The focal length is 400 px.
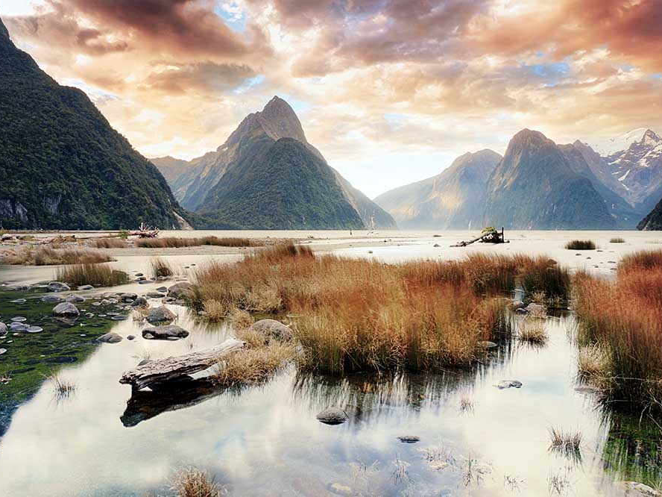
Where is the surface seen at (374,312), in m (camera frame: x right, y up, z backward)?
(0.96, -1.40, -8.81)

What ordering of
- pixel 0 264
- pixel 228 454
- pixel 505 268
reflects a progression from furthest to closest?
pixel 0 264 > pixel 505 268 > pixel 228 454

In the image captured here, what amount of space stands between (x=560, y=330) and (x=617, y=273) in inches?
329

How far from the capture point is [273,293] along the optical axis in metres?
14.4

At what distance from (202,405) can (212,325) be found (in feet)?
19.4

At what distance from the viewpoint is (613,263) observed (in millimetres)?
25181

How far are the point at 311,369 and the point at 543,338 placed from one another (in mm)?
5838

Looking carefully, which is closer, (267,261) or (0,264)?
(267,261)

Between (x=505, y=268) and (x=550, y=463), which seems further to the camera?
(x=505, y=268)

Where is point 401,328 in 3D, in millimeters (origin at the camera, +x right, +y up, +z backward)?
(1412, -1609, -8063)

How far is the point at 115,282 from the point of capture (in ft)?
69.3

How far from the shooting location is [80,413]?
589cm

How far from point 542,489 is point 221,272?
48.6ft

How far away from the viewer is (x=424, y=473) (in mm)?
4211

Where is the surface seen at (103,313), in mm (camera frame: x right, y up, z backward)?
(-7360, -2129, -13309)

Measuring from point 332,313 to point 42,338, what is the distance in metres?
7.30

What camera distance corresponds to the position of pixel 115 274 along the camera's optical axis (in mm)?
22126

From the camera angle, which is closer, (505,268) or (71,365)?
(71,365)

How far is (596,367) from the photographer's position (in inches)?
281

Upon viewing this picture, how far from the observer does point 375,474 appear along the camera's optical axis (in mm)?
4203

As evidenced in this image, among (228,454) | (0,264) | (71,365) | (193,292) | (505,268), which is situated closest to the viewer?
(228,454)

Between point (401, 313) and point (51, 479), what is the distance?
6.29 metres

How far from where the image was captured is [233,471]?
4327mm
